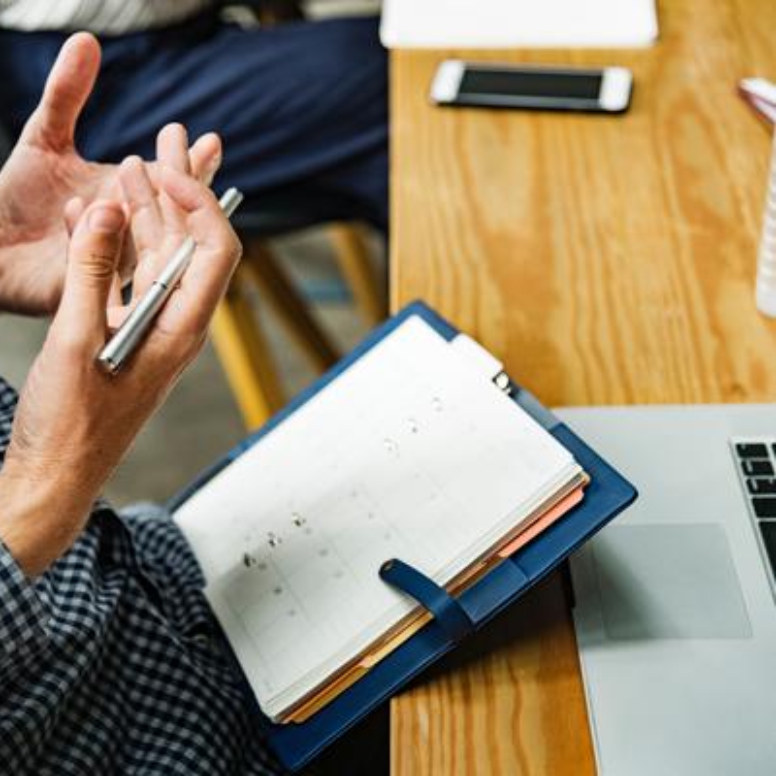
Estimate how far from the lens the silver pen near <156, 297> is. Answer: around 1.18 m
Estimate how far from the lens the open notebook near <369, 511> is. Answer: around 1.22 m
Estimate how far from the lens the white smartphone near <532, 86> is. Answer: around 1.52 m
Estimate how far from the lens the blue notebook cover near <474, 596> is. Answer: around 1.16 m
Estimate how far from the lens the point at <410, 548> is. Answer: around 1.19 m
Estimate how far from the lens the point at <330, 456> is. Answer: around 1.27 m
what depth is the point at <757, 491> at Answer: around 1.21 m
